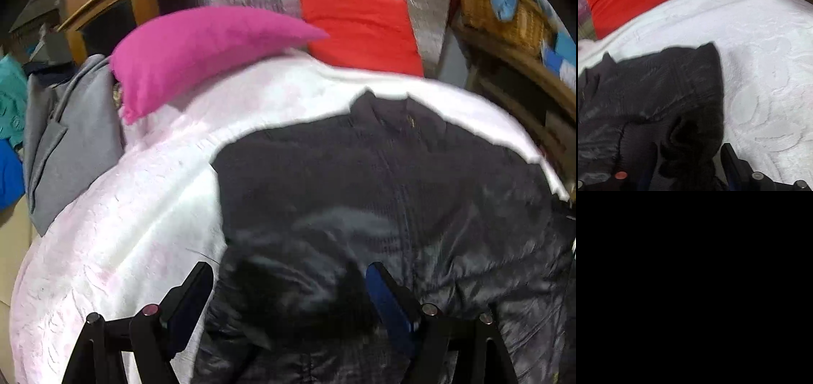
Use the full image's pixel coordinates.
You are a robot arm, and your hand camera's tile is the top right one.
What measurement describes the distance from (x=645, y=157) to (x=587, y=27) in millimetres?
962

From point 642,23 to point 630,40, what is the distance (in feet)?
0.281

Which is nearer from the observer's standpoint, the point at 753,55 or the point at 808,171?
the point at 808,171

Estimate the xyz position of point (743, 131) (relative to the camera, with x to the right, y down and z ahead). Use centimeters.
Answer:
(5.1, 3.7, 15.6)

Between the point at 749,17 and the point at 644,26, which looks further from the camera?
the point at 644,26

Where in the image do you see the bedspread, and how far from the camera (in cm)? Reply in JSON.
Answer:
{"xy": [798, 78], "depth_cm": 16.5}

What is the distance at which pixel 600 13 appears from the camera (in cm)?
51.3

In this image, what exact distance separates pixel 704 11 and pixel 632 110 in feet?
0.901

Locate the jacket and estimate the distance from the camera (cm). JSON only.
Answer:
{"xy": [639, 99], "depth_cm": 18.8}

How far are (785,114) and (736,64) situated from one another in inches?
3.71

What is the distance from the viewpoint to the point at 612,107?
204mm

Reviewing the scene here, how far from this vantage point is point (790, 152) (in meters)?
0.126

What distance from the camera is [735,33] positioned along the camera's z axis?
0.243 meters

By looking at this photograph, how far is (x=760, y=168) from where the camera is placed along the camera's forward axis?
129mm

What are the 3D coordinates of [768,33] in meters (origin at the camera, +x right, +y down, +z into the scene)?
(0.121, -0.103, 0.221)

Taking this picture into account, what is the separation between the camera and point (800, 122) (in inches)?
5.43

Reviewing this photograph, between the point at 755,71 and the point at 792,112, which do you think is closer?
the point at 792,112

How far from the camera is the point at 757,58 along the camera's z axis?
0.658 ft

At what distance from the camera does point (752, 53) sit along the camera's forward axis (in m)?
0.208
